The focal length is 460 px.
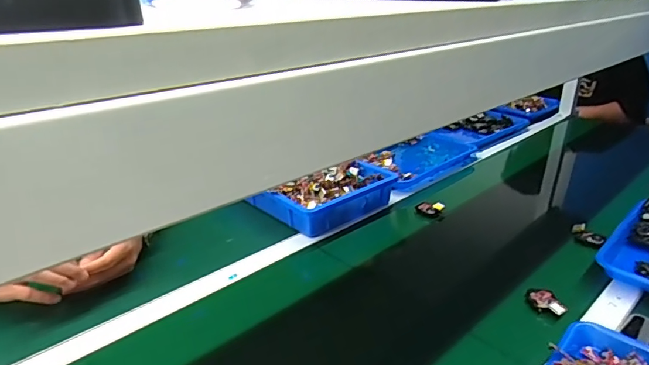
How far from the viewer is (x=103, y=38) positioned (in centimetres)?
12.4

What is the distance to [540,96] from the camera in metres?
1.556

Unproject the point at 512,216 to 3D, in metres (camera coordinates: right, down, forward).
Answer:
(0.737, 0.134, 1.795)

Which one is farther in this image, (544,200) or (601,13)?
(544,200)

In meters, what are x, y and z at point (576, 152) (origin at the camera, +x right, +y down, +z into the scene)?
(0.981, -0.117, 1.784)

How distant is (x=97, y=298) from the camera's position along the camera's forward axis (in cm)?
68.3

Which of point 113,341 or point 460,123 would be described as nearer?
point 113,341

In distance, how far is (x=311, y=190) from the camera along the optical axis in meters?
0.903

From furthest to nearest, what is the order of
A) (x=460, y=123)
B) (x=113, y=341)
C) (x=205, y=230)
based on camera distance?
(x=460, y=123)
(x=205, y=230)
(x=113, y=341)

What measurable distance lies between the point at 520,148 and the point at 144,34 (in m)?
1.889

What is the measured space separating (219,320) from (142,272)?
0.147 meters

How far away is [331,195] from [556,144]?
1.021 metres

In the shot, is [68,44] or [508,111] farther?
[508,111]

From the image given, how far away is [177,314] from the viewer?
0.666 meters

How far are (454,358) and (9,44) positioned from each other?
1.951 feet

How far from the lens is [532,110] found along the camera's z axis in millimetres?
1476

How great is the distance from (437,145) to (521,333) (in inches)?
24.76

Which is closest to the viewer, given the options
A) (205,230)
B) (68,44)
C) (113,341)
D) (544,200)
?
(68,44)

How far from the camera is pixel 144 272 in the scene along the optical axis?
0.726 m

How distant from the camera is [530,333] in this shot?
2.108 feet

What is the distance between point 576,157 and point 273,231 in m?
1.456

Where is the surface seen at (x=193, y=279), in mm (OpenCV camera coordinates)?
(-208, 155, 727)

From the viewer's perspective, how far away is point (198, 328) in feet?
2.248
